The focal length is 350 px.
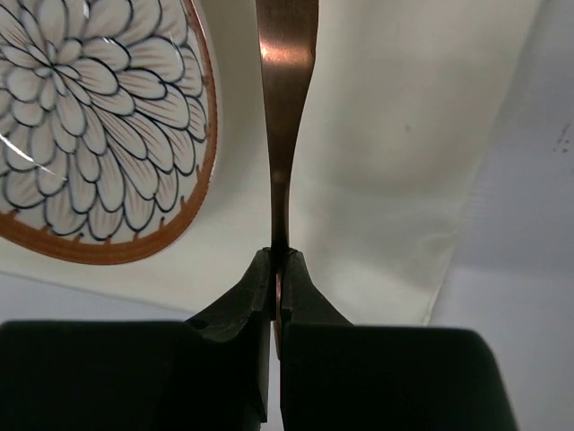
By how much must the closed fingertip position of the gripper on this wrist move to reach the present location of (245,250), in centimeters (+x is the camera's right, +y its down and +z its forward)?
(-2.5, 0.4, 6.9)

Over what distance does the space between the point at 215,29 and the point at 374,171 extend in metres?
0.10

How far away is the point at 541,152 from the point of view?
0.16 metres

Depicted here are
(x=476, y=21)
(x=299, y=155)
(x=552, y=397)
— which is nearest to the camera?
(x=476, y=21)

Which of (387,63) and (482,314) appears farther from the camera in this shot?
(482,314)

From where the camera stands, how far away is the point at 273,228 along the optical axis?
136mm

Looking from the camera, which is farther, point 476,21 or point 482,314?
point 482,314

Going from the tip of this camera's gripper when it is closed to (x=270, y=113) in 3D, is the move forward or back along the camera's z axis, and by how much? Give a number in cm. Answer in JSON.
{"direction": "back", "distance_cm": 4.4}

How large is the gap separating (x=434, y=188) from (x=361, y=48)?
71mm

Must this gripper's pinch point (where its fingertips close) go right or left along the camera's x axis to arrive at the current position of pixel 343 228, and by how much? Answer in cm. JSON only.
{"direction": "right", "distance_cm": 3.2}

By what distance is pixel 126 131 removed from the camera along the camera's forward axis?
0.19 m

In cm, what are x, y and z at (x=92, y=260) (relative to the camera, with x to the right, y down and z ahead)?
(-11.7, 2.8, 20.3)

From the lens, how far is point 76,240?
0.683 feet

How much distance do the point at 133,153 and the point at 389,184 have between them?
0.14 m

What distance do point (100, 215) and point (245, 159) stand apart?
0.10 metres

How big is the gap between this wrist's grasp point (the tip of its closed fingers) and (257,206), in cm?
5.7

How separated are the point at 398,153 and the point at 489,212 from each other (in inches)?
2.34

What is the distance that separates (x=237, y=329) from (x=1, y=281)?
339mm

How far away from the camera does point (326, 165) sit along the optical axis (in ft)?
0.57

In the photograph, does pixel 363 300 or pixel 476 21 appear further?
pixel 363 300

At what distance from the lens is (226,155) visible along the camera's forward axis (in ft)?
0.61

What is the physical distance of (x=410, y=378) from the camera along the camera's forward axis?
0.098 ft

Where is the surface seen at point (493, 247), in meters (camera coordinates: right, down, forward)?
(0.106, 0.018, 0.187)

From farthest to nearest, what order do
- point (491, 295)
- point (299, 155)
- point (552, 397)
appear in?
point (552, 397) → point (491, 295) → point (299, 155)

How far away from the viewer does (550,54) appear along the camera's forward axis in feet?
0.45

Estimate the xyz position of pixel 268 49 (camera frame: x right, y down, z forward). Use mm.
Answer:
(-7, -44, 94)

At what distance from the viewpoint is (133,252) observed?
195mm
